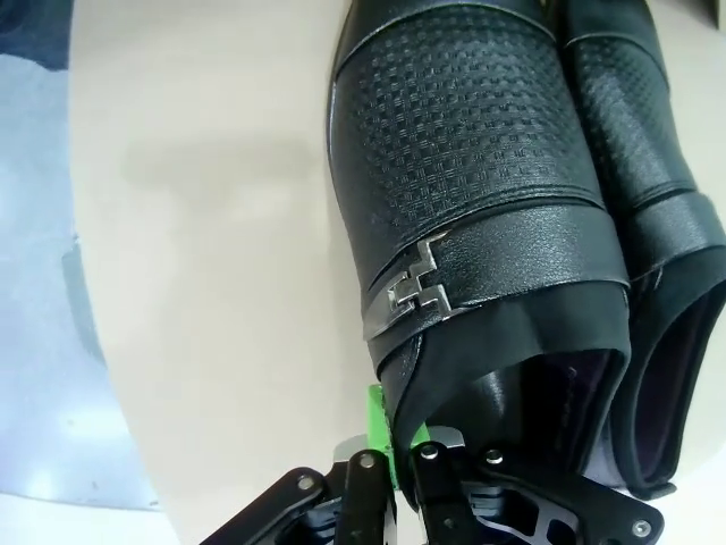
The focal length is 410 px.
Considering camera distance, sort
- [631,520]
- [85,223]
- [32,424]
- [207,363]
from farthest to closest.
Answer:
[32,424], [207,363], [85,223], [631,520]

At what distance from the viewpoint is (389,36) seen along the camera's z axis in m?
0.120

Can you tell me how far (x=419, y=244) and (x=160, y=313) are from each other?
12.5cm

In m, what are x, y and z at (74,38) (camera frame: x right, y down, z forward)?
(-0.128, -0.111, 0.117)

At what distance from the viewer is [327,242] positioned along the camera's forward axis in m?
0.175

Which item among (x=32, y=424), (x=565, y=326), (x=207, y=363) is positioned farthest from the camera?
(x=32, y=424)

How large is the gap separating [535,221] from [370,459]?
0.077 meters

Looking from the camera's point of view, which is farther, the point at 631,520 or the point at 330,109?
the point at 330,109

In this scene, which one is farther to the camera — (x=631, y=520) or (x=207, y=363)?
(x=207, y=363)

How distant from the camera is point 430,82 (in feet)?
0.379

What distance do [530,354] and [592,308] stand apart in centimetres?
2.2

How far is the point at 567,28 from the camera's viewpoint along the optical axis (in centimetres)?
13.6

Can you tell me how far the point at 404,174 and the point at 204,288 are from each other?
4.07 inches

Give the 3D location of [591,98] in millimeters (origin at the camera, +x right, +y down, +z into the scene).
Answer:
(88, -78, 134)

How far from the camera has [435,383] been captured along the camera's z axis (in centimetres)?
10.5

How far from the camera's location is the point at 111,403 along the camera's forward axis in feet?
3.444

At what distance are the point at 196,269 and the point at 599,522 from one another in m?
0.168

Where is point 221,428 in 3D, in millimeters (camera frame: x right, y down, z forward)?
(-77, 69, 195)

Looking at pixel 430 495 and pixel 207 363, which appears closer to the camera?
pixel 430 495

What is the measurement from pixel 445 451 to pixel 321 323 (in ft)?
0.322

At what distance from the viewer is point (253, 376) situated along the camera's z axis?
7.42 inches

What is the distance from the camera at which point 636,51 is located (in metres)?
0.131

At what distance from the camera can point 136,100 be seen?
0.136 meters
